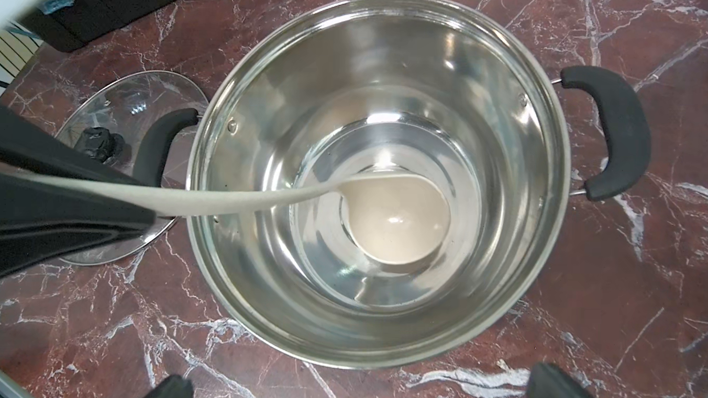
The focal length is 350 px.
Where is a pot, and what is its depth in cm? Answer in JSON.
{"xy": [389, 82], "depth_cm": 33.4}
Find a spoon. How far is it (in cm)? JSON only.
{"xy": [396, 204], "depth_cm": 28.6}
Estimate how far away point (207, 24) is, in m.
0.502
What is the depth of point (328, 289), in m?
0.322
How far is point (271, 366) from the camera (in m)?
0.314
